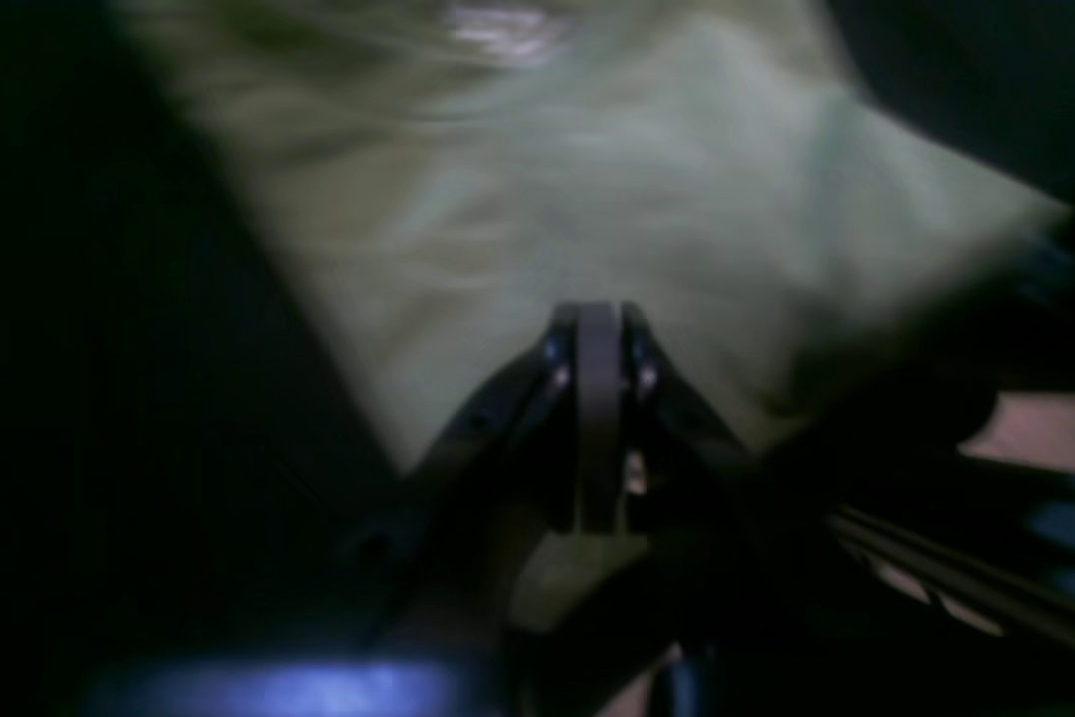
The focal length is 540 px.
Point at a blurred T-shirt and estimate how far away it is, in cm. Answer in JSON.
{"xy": [593, 178], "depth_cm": 18.4}
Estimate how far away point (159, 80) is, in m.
0.176
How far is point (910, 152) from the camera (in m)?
0.186
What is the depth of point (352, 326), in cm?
17.4
